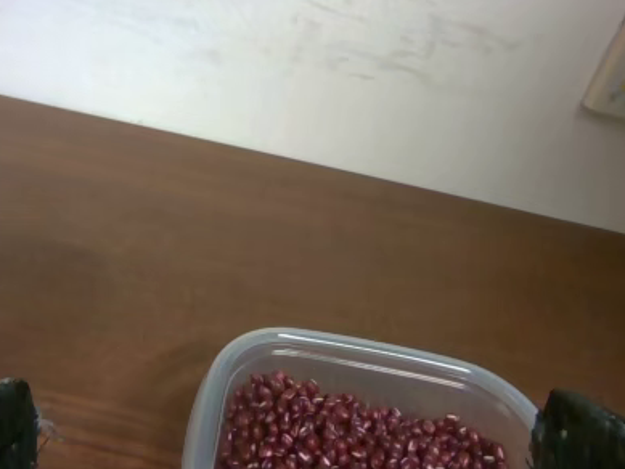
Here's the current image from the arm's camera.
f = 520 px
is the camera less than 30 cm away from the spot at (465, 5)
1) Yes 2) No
2)
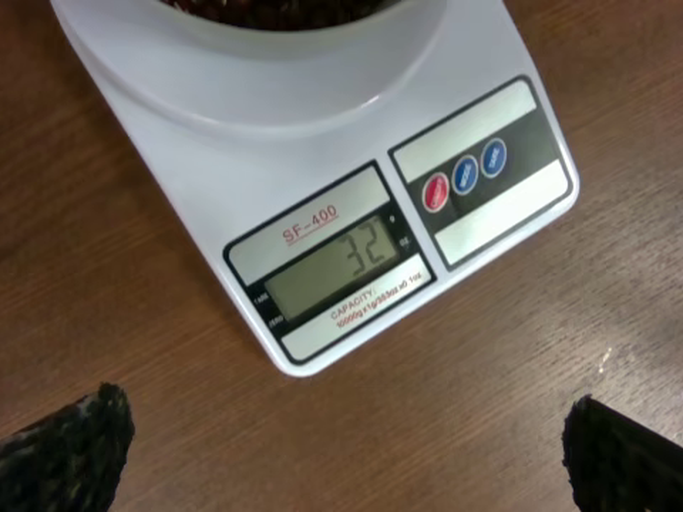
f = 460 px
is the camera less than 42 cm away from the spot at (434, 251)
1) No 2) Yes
2)
